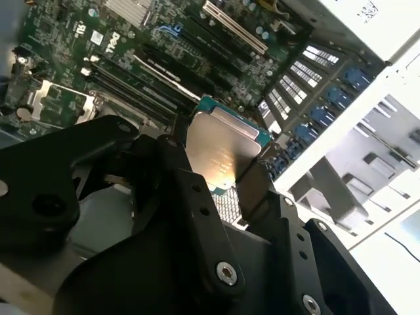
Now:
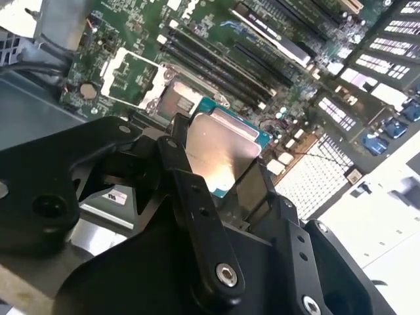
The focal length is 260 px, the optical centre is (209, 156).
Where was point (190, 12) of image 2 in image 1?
[113, 47]
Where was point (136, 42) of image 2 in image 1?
[65, 72]
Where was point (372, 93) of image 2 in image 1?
[270, 129]
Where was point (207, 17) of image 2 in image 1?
[128, 51]
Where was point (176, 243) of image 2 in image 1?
on the gripper
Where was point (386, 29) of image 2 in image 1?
[293, 67]
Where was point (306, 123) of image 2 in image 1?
hidden
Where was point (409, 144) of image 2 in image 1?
[280, 184]
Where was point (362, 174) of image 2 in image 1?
hidden
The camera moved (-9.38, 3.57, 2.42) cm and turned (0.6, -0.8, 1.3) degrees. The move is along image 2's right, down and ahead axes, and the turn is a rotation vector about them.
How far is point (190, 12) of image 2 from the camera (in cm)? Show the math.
In image 1: (113, 47)
Lens distortion: small
Without the rotation = (113, 47) rotated by (-0.6, 0.8, -1.3) degrees = (115, 53)
Disparity in x = 115 − 190 = -75 px
Pixels from centre = 115 − 209 = -94 px
Depth = (focal length × move right − pixels from centre × move ahead) ÷ disparity = (260 × (-9.38) − (-94) × 2.42) ÷ (-75) = (-2438.8 − (-227.48)) ÷ (-75) = -2211.32 ÷ (-75) = 29.5 cm
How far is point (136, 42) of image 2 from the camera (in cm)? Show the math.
In image 1: (65, 72)
Lens distortion: small
Without the rotation = (65, 72) rotated by (-0.6, 0.8, -1.3) degrees = (68, 79)
Disparity in x = 68 − 136 = -68 px
Pixels from centre = 68 − 209 = -141 px
Depth = (focal length × move right − pixels from centre × move ahead) ÷ disparity = (260 × (-9.38) − (-141) × 2.42) ÷ (-68) = (-2438.8 − (-341.22)) ÷ (-68) = -2097.58 ÷ (-68) = 30.8 cm
